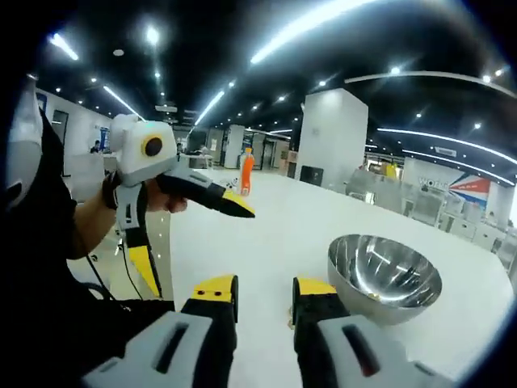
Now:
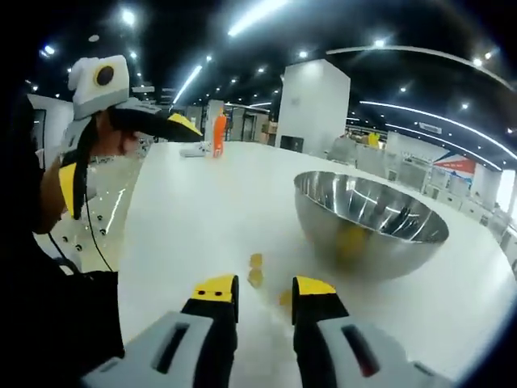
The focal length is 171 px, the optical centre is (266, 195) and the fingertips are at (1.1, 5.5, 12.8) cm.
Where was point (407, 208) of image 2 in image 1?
[413, 268]
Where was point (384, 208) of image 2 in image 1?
[395, 266]
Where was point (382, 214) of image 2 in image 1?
[393, 270]
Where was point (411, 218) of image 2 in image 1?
[415, 276]
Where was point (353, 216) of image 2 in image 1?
[370, 273]
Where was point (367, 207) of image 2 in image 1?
[382, 266]
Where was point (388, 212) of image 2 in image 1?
[398, 270]
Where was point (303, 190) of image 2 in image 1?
[333, 261]
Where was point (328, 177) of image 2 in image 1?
[354, 238]
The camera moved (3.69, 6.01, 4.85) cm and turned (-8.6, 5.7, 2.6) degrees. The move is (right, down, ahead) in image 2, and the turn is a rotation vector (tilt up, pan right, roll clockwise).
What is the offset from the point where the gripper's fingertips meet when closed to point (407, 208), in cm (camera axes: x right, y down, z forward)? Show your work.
Same point in image 1: (413, 268)
Lens distortion: too large to triangulate
Depth by eye: about 17.3 cm
Right of the camera: about 19.1 cm
Down from the camera: about 1.9 cm
From the fingertips = (right, down, depth) - fingertips = (19.1, 1.9, 17.3) - (1.1, 5.5, 12.8) = (18.0, -3.6, 4.5) cm
Between the fingers? no
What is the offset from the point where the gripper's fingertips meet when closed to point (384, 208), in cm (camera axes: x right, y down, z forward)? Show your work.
Same point in image 1: (395, 266)
Lens distortion: too large to triangulate
Depth by eye: about 20.1 cm
Right of the camera: about 16.8 cm
Down from the camera: about 1.9 cm
From the fingertips = (right, down, depth) - fingertips = (16.8, 1.9, 20.1) - (1.1, 5.5, 12.8) = (15.7, -3.6, 7.3) cm
Between the fingers? no
